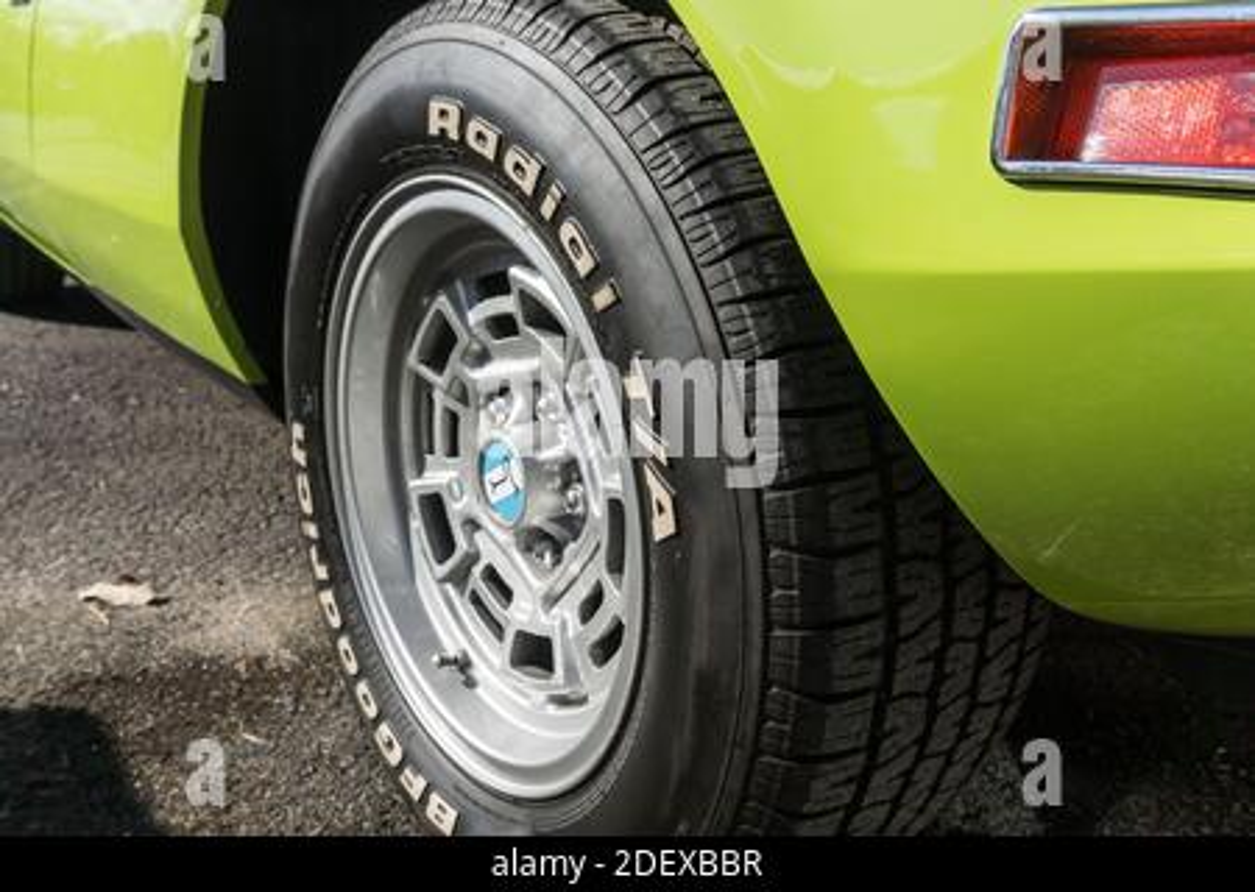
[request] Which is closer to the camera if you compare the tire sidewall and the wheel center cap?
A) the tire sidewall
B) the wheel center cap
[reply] A) the tire sidewall
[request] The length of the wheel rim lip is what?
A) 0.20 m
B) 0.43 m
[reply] B) 0.43 m
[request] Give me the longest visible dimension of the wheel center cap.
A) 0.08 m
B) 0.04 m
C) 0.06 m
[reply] C) 0.06 m
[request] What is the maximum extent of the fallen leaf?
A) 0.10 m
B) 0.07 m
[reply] B) 0.07 m
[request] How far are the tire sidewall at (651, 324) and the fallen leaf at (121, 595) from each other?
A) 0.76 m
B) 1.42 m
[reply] A) 0.76 m
